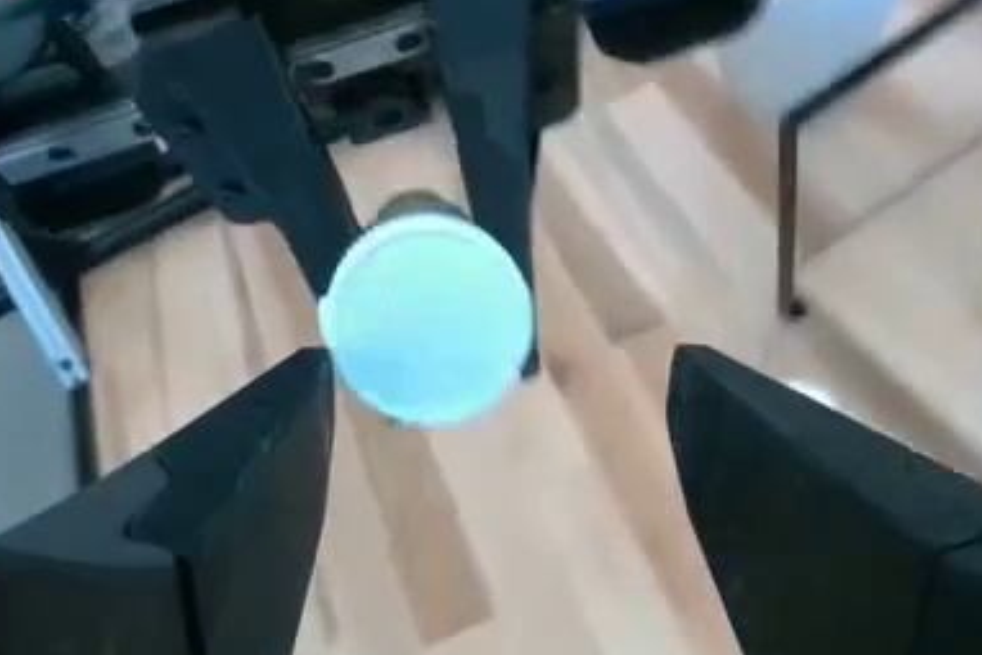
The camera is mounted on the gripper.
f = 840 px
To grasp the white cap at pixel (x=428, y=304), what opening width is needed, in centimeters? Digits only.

2.7

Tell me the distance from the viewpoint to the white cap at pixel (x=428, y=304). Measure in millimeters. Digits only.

106

